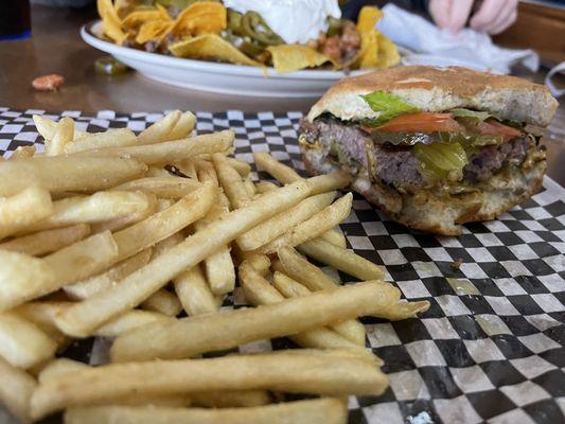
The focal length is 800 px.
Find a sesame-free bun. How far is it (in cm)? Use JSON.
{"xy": [441, 93], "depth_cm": 39.9}
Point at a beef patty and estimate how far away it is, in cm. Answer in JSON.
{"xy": [402, 157], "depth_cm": 39.8}
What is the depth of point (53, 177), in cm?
31.6
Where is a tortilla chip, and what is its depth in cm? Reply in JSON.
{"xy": [210, 50], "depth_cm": 53.9}
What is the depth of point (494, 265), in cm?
38.9
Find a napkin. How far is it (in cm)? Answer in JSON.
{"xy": [449, 43], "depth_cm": 69.4}
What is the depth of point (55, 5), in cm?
81.1
